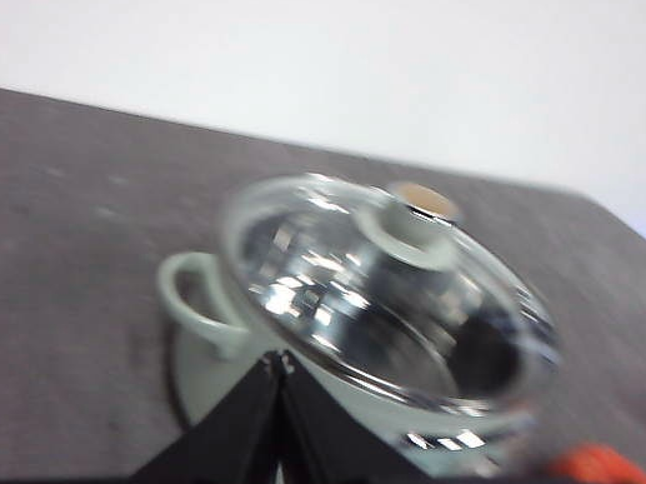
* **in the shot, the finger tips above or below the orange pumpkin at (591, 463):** above
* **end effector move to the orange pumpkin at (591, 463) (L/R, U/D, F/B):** right 23.8 centimetres, down 22.8 centimetres, forward 23.5 centimetres
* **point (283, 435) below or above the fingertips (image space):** below
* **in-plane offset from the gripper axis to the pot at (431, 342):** right 12.9 centimetres, down 16.3 centimetres
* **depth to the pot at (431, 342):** 47.6 centimetres
